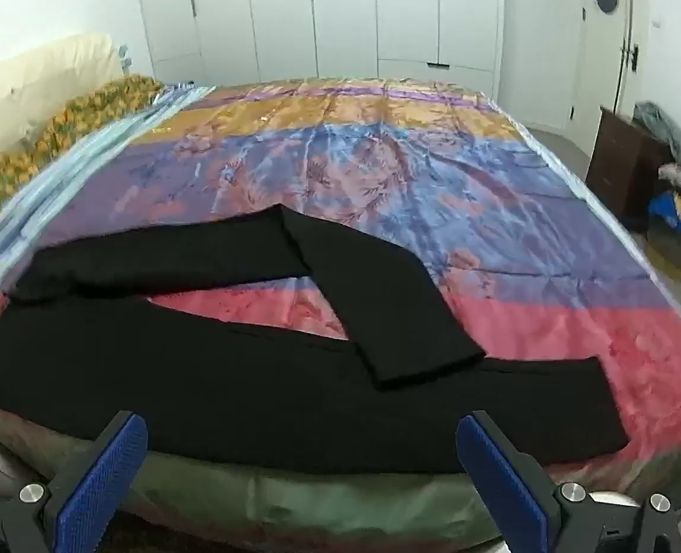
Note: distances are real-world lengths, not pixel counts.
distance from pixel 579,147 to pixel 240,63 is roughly 2.79 m
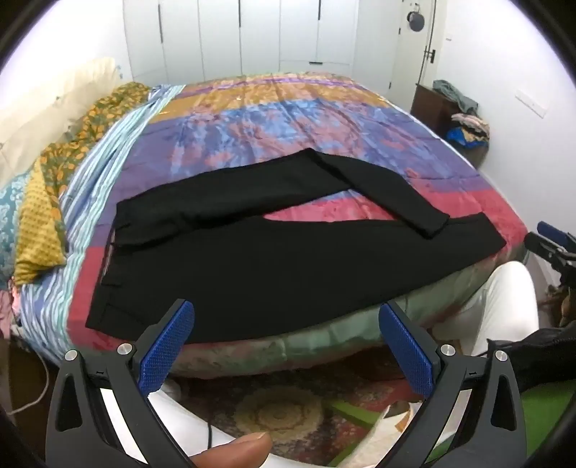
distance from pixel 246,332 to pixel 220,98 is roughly 1.15 m
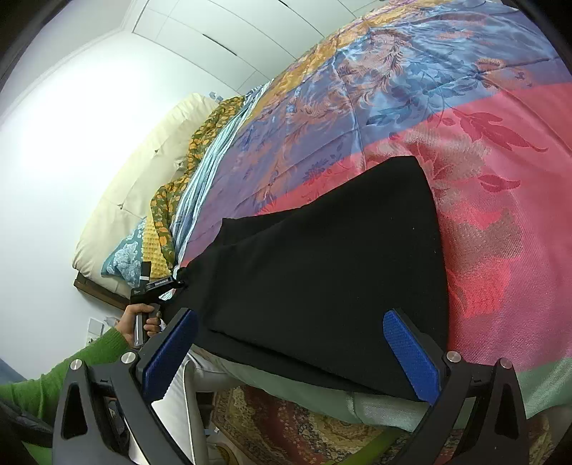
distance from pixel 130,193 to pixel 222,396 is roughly 1.26 m
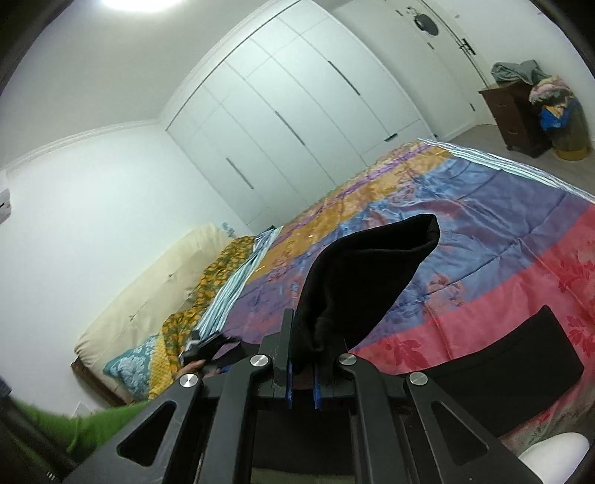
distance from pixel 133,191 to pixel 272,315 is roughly 1.88 m
